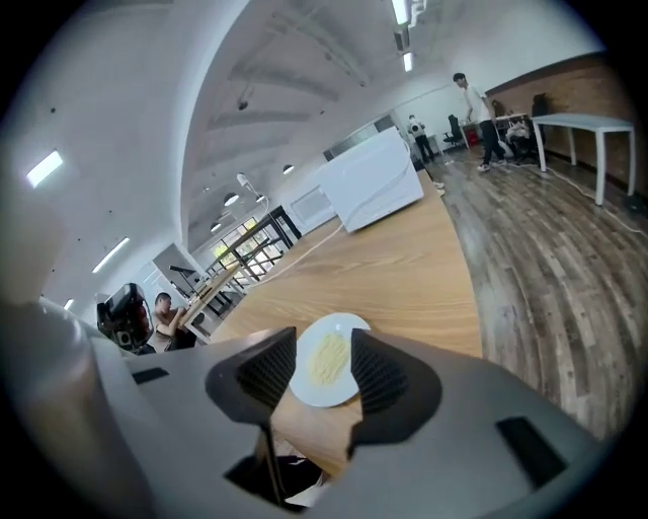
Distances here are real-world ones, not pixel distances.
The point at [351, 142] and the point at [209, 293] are 6.39 m apart.
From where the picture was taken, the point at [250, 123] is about 2.98 m away.
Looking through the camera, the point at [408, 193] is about 0.44 m away.
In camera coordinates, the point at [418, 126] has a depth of 3.26 m.
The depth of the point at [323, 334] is 0.26 m.
